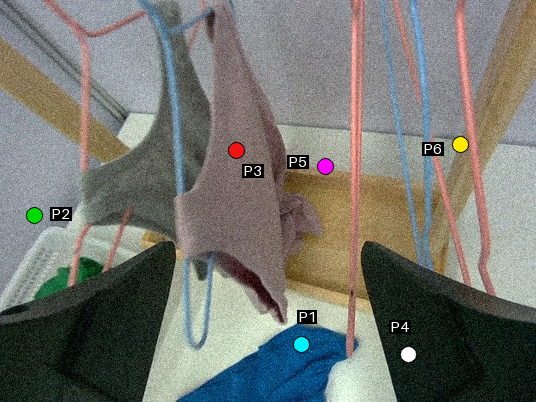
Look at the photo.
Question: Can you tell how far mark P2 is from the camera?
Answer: 32.0 inches

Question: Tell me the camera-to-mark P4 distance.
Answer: 3.9 inches

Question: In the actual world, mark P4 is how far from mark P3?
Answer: 9.7 inches

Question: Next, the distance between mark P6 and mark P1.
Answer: 15.8 inches

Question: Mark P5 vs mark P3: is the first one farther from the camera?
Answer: Yep

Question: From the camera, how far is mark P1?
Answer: 21.4 inches

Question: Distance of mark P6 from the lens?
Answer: 11.2 inches

